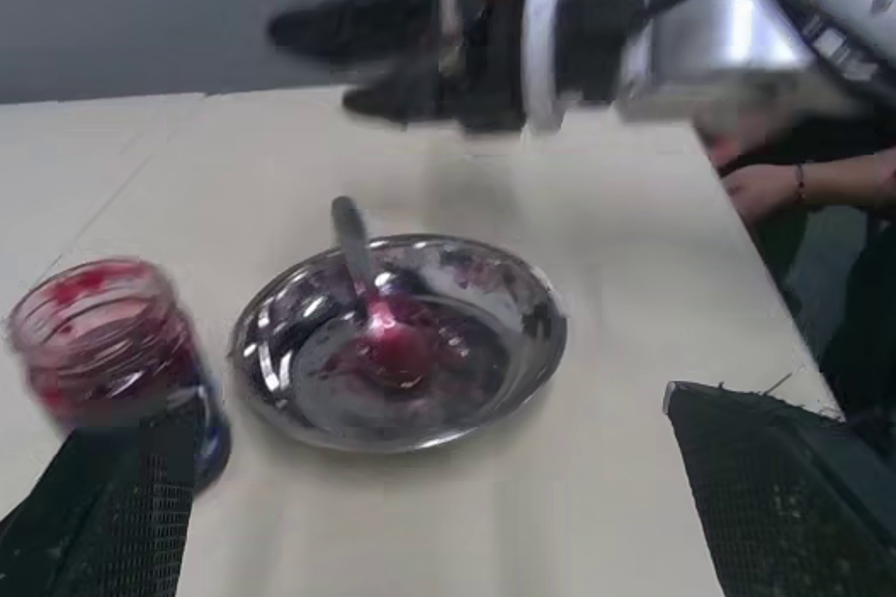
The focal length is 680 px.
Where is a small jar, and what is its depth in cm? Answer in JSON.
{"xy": [114, 371], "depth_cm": 21.4}
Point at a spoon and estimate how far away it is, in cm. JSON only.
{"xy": [393, 349], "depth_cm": 30.0}
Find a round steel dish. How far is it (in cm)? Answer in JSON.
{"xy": [499, 320], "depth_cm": 30.2}
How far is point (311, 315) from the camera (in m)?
0.31
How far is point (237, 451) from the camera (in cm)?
27.1
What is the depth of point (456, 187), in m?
0.42
